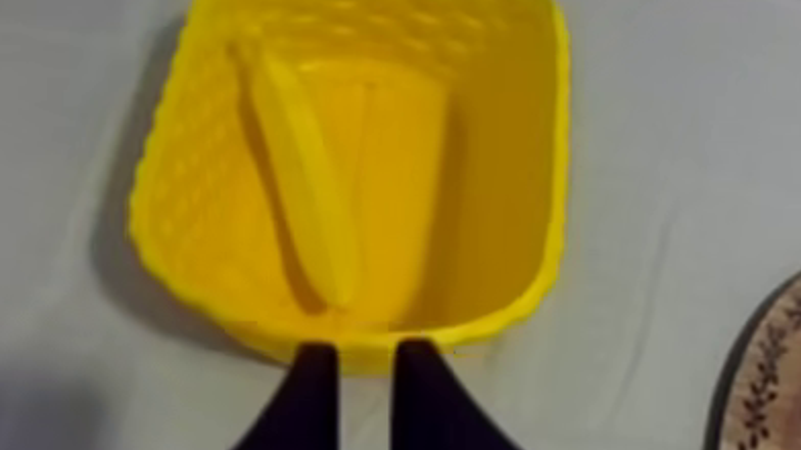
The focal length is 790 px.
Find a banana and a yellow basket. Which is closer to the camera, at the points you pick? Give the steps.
Banana: at (309, 189), depth ≈ 45.9 cm
Yellow basket: at (528, 138), depth ≈ 40.7 cm
Comparison: 40.7 < 45.9
Closer: yellow basket
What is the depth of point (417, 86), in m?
0.520
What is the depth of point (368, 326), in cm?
45.1
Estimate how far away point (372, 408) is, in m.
0.427
